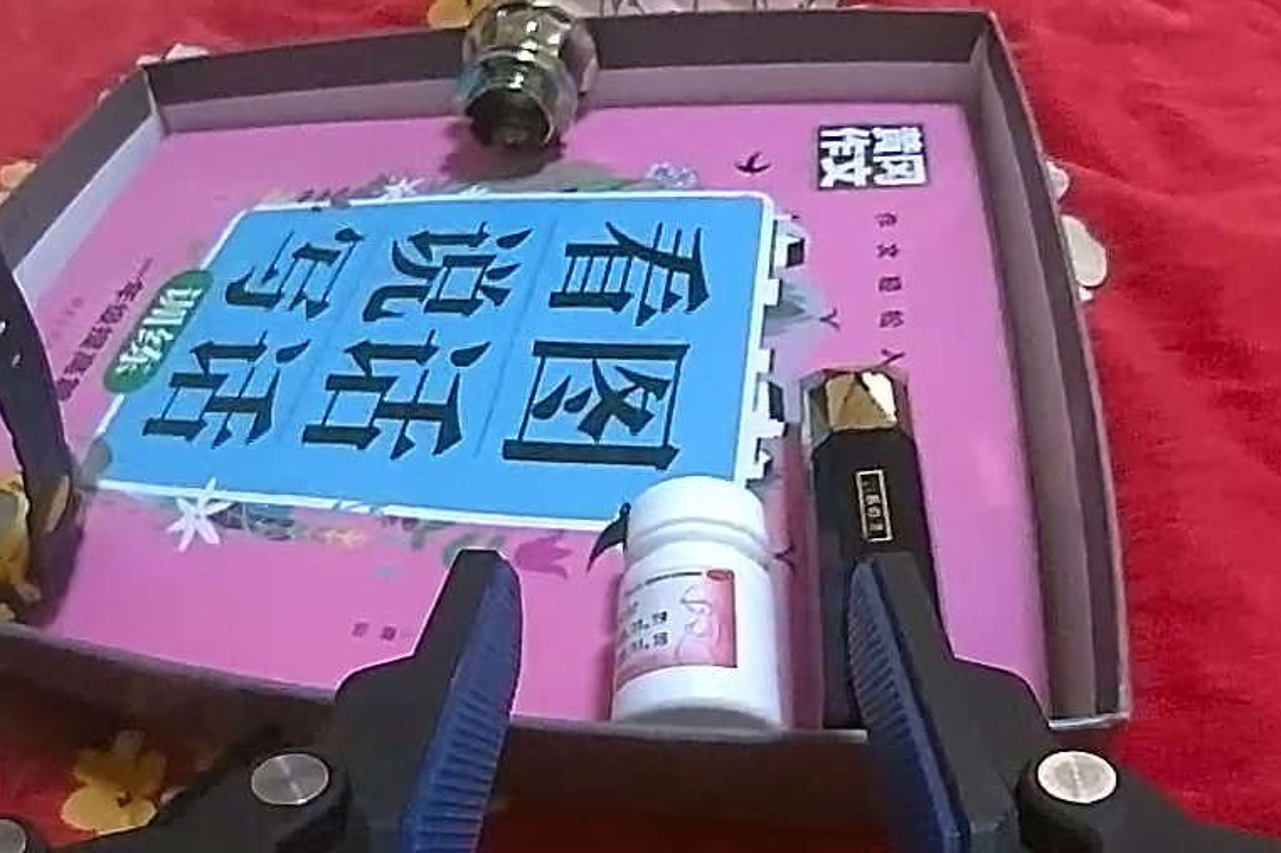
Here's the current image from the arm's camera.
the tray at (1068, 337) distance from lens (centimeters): 20.2
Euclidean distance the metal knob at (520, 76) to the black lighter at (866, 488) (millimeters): 174
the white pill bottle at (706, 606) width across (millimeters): 28
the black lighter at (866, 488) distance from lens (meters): 0.181
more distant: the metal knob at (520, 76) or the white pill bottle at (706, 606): metal knob
